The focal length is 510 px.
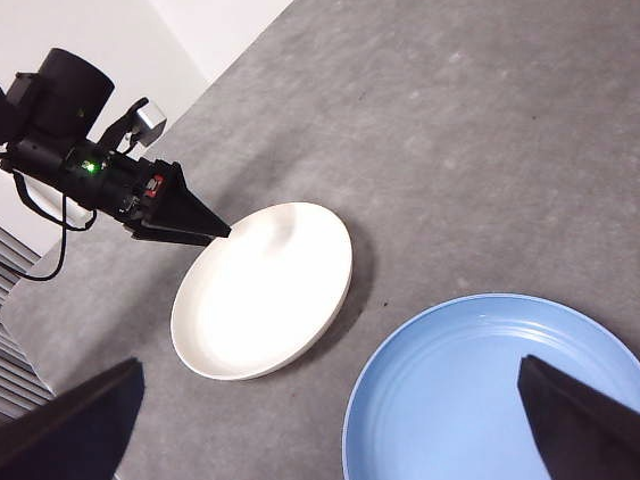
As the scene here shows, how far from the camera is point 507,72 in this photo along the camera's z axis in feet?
1.827

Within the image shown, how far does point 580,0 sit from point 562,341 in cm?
43.0

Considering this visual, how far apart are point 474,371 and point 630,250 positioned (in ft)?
0.481

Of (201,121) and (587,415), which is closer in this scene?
(587,415)

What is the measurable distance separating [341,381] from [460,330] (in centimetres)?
10.5

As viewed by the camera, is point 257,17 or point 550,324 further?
point 257,17

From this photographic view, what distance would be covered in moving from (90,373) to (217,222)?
0.744 feet

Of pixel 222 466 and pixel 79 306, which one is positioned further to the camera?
pixel 79 306

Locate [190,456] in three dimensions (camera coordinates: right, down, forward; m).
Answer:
(-0.110, 0.184, 0.437)

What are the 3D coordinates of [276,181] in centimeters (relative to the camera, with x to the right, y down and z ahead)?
(-5.2, -7.1, 62.5)

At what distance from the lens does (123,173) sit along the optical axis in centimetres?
43.9

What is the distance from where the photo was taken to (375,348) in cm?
41.8

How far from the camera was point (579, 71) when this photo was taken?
1.671ft

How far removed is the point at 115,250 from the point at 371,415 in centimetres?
46.2

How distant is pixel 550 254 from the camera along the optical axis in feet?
1.315

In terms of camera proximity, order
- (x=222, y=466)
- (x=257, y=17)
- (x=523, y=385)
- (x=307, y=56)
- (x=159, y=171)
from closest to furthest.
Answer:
(x=523, y=385) → (x=222, y=466) → (x=159, y=171) → (x=307, y=56) → (x=257, y=17)

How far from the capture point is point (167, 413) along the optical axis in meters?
0.477

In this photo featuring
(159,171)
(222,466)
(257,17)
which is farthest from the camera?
(257,17)

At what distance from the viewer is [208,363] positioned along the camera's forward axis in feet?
1.522

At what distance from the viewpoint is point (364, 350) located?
16.56 inches

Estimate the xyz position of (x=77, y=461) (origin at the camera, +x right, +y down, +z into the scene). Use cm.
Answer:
(-4.5, 4.2, 9.7)

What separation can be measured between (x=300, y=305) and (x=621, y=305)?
0.840ft

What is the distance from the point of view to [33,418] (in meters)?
0.092
